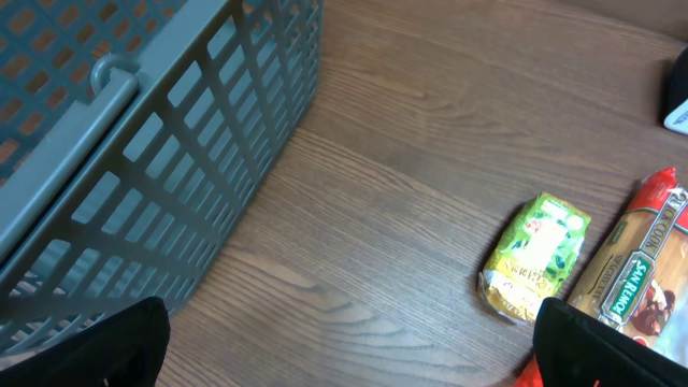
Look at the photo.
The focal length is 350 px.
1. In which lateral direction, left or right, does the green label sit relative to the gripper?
Right
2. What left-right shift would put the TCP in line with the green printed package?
Right 18.6 centimeters
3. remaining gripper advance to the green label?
19.3 centimeters
